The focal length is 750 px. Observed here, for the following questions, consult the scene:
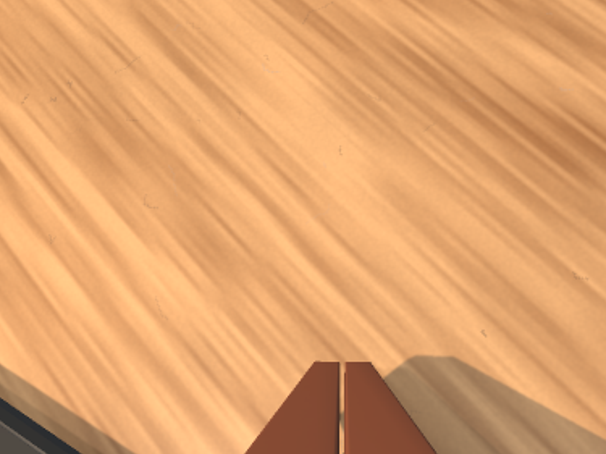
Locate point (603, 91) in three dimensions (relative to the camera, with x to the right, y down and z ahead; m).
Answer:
(0.050, -0.023, 0.124)

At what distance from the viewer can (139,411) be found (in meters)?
0.126

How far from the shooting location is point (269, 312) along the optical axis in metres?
0.126

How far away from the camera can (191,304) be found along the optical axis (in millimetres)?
131

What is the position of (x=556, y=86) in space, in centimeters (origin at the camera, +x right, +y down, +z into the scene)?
(4.3, -2.4, 12.6)

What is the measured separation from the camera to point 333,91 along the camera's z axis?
0.454 feet

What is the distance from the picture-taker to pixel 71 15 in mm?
164

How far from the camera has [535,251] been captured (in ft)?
0.383

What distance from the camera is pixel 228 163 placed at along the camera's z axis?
139 mm

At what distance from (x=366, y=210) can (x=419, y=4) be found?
0.042 meters

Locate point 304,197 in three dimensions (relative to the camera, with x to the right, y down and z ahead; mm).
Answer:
(0, -5, 132)

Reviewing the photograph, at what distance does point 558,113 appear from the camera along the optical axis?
124 millimetres

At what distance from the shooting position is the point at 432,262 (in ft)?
0.397
